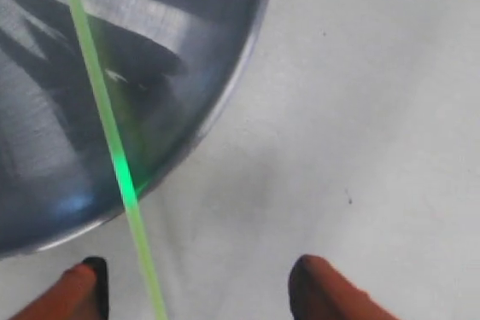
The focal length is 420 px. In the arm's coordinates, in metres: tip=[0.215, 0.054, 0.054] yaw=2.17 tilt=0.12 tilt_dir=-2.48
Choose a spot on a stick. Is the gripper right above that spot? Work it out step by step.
Stick: at (117, 165)
Where the gripper would land: (203, 218)
Gap right in the image ≈ -0.035 m
Gap up in the image ≈ 0.024 m
Image right, in the arm's axes = (cos(yaw), sin(yaw)) = (cos(2.17), sin(2.17)) = (-0.564, 0.826)
Image up, in the arm's axes = (-sin(yaw), cos(yaw)) = (-0.826, -0.564)
Move = gap right * image right + gap up * image up = -0.035 * (-0.564, 0.826) + 0.024 * (-0.826, -0.564) = (0.000, -0.042) m
Goal = tip + move = (0.215, 0.054) + (0.000, -0.042) = (0.215, 0.012) m
Length of the move = sqrt(0.000^2 + (-0.042)^2) = 0.042 m
Lined up (within 0.02 m)? 0.042 >= 0.02, so no
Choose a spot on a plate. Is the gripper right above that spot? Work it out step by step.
Plate: at (10, 159)
Where the gripper would land: (203, 218)
Gap right in the image ≈ -0.078 m
Gap up in the image ≈ 0.024 m
Image right, in the arm's axes = (cos(yaw), sin(yaw)) = (cos(2.17), sin(2.17)) = (-0.564, 0.826)
Image up, in the arm's axes = (-sin(yaw), cos(yaw)) = (-0.826, -0.564)
Move = gap right * image right + gap up * image up = -0.078 * (-0.564, 0.826) + 0.024 * (-0.826, -0.564) = (0.024, -0.078) m
Goal = tip + move = (0.215, 0.054) + (0.024, -0.078) = (0.239, -0.024) m
Length of the move = sqrt(0.024^2 + (-0.078)^2) = 0.082 m
Lined up (within 0.02 m)? 0.082 >= 0.02, so no
